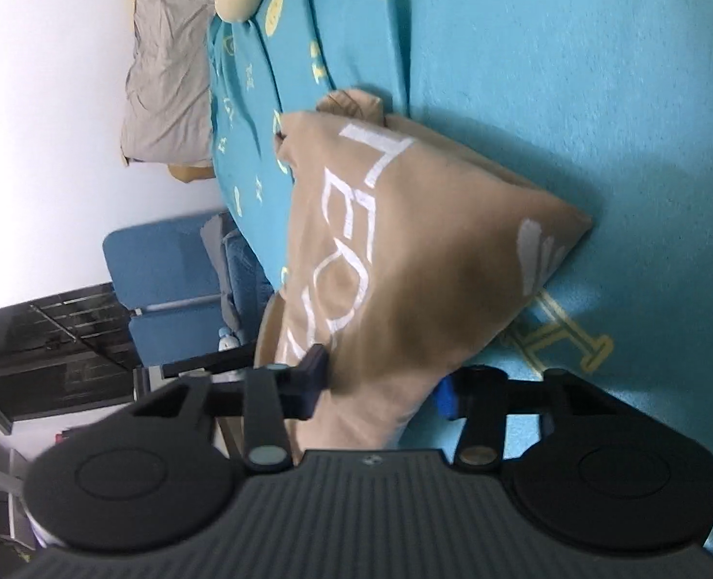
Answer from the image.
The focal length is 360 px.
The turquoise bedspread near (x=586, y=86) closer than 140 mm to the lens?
yep

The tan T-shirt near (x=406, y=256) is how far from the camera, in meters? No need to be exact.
0.11 m

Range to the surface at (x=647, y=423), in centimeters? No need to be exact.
5 cm

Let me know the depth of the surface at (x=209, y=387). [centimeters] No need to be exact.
8 cm

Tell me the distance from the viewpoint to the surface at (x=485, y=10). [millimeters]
107 mm

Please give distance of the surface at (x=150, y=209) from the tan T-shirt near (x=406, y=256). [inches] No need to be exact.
52 in

